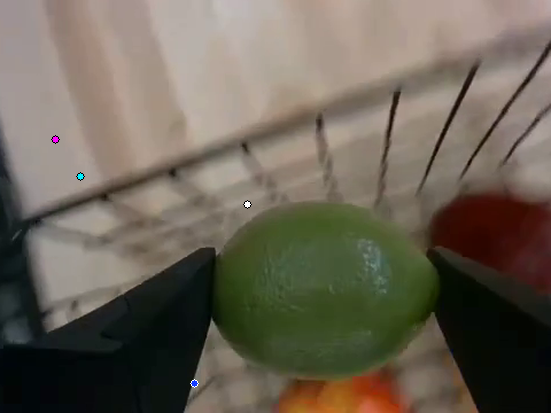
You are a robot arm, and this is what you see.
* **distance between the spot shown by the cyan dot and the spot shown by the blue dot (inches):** 6.6
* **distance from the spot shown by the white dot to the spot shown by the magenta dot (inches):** 6.1
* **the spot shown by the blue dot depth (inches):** 9.9
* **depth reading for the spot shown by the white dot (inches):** 10.2
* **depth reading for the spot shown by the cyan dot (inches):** 11.0
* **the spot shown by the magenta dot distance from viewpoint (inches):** 11.2
